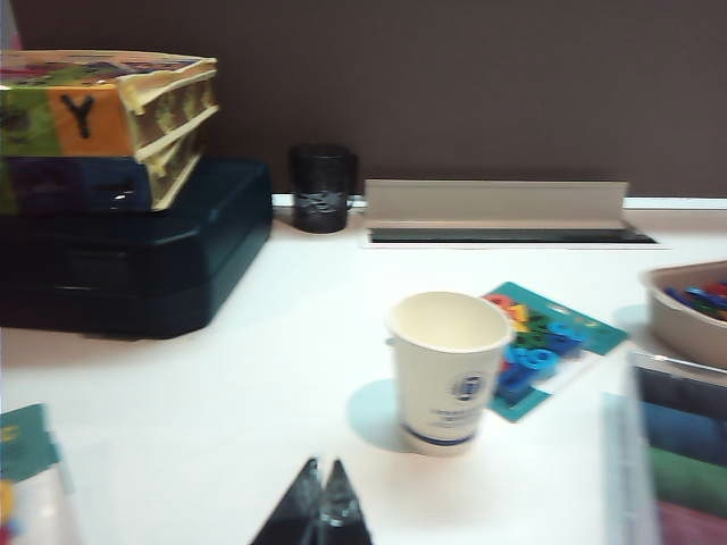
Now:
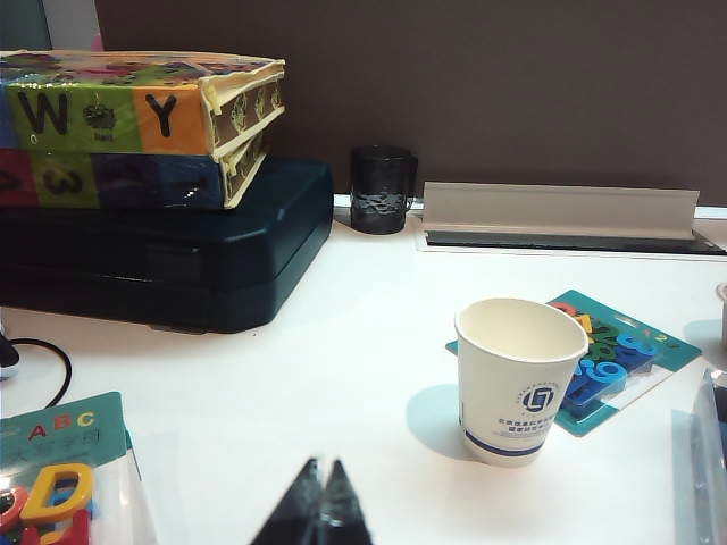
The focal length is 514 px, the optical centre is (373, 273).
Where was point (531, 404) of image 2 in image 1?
[460, 394]
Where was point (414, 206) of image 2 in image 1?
[356, 203]
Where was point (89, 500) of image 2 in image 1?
[9, 518]
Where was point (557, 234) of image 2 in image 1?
[496, 228]
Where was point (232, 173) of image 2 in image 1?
[159, 174]
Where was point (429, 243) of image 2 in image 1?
[372, 240]
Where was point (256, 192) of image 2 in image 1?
[189, 193]
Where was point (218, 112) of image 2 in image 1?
[140, 112]
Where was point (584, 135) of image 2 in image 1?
[518, 131]
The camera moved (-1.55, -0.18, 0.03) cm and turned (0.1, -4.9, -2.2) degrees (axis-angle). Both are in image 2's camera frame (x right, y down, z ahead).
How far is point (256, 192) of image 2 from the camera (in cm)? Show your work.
Same point in image 1: (189, 193)
Lens distortion: small
With the camera's turn undone = (189, 193) rotated by (-0.1, 4.9, 2.2) degrees = (240, 190)
Parallax in x = 240 - 256 = -16 px
Pixels from centre = 240 - 373 = -133 px
Depth = (focal length × move right - pixels from centre × move ahead) / parallax = (514 × (-1.55) - (-133) × 0.03) / (-16) = (-796.7 - (-3.99)) / (-16) = -792.71 / (-16) = 49.5 cm
